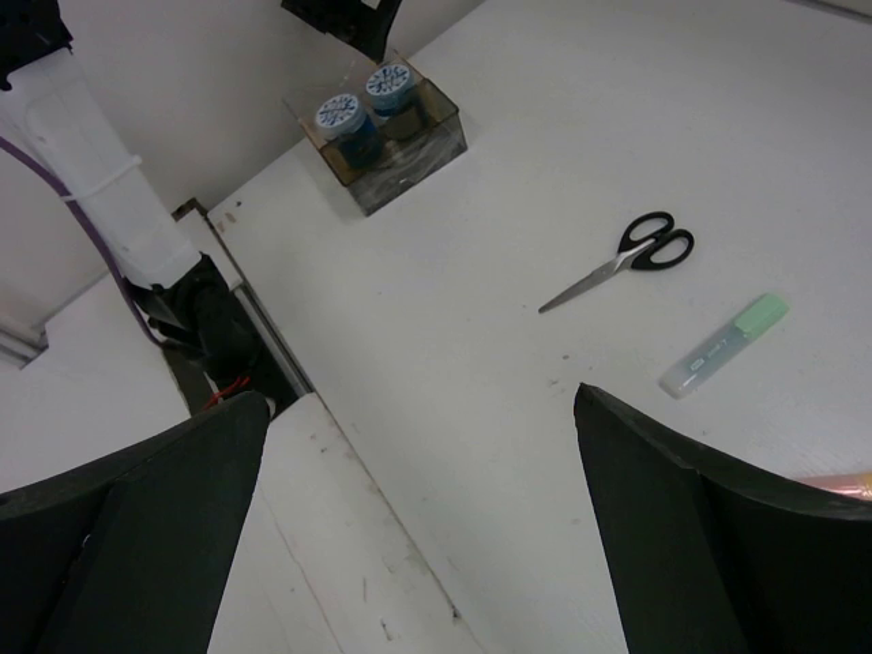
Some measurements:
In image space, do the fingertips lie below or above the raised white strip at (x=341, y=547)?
Above
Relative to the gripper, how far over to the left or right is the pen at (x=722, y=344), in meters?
0.240 right
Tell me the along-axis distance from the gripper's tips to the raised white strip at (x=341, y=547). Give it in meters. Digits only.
0.075
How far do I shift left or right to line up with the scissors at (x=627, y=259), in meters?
0.187 right
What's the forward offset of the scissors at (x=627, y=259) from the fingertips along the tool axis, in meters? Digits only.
0.300
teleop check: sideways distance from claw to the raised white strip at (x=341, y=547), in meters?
0.079 left
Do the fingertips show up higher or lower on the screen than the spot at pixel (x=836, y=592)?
Higher
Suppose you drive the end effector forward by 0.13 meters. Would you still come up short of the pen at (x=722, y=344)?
Yes
